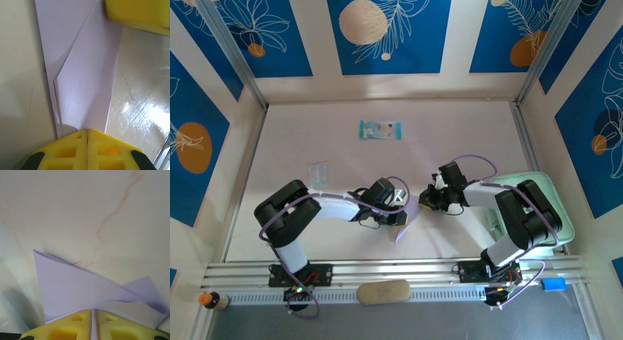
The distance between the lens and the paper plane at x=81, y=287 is 98 mm.
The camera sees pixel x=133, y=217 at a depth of 61 mm.
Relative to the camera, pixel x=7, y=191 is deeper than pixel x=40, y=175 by 32 mm.
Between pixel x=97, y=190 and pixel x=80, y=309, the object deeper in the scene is pixel x=80, y=309.
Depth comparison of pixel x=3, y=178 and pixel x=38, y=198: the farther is pixel x=3, y=178.
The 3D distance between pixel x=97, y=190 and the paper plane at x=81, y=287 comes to 53 mm.
